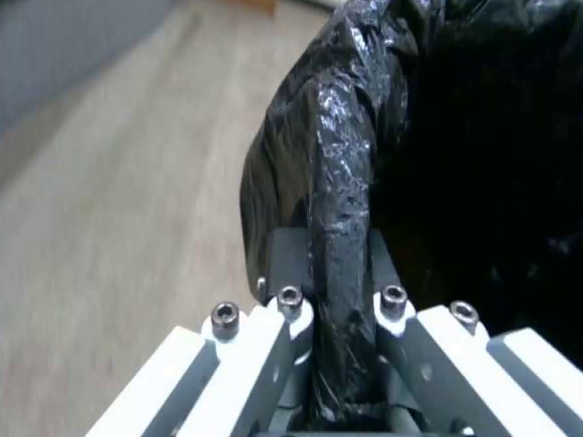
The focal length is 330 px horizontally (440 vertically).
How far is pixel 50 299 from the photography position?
472 mm

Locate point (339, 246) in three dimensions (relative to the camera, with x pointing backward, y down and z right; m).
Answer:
(-0.094, 0.006, 0.014)

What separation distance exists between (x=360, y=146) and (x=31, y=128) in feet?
2.61

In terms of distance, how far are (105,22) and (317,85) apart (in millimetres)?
953

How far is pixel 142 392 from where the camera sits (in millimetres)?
69

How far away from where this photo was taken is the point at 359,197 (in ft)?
0.33

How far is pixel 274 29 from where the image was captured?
4.535ft

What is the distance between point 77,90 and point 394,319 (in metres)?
0.91

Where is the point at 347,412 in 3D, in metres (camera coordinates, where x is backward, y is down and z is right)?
(-0.087, 0.039, 0.015)

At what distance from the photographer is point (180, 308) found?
1.704 feet

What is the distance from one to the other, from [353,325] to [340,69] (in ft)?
0.22

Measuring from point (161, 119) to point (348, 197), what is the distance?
800mm

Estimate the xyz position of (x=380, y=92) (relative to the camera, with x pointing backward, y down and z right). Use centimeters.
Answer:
(-11.8, -3.4, 3.3)

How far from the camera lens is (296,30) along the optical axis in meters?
1.44

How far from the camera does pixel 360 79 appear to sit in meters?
0.11

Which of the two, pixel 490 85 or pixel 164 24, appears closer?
pixel 490 85

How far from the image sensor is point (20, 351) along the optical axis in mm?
422

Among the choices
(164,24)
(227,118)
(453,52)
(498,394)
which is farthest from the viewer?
(164,24)

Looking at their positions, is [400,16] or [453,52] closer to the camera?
[400,16]

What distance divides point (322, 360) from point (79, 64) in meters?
0.94

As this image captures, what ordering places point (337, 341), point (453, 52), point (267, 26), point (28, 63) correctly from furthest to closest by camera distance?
point (267, 26)
point (28, 63)
point (453, 52)
point (337, 341)

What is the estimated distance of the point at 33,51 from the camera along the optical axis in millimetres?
661

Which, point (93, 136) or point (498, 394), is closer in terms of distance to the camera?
point (498, 394)
